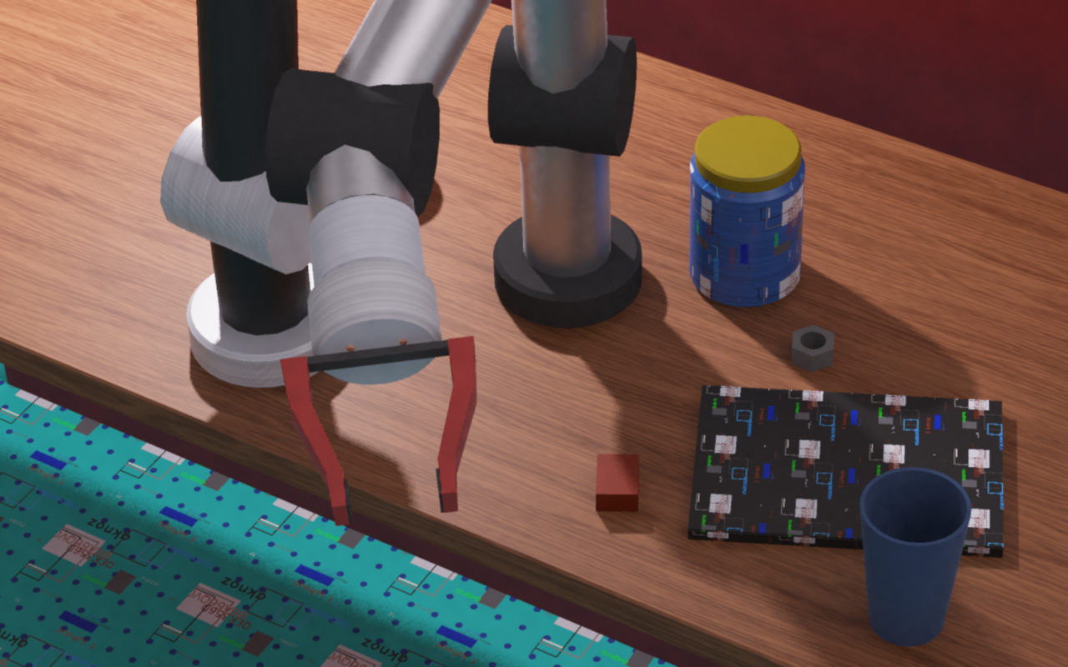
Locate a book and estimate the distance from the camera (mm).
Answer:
(828, 458), 2247 mm

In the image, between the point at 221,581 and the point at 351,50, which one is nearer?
the point at 351,50

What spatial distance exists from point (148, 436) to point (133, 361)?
4.078 feet

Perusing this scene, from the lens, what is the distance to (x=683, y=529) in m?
2.210

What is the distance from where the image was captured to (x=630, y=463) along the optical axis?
7.341ft

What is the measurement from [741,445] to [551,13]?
1.162 feet

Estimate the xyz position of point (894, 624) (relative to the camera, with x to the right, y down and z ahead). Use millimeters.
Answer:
(252, 204, 2104)

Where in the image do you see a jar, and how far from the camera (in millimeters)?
[746,211], 2319 millimeters

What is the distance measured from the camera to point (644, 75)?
103.33 inches

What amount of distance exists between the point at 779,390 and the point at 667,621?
0.793 feet

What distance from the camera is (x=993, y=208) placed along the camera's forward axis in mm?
2477

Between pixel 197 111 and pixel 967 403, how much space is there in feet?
2.423

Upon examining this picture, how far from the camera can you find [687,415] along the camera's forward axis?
2301 millimetres

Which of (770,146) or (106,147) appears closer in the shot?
(770,146)

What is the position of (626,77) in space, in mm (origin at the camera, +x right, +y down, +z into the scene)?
(70, -193, 2272)

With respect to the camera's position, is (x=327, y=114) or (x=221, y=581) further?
(x=221, y=581)

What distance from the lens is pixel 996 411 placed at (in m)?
2.280

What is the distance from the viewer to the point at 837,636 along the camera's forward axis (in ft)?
6.979

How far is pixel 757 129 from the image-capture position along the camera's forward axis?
2.349 metres
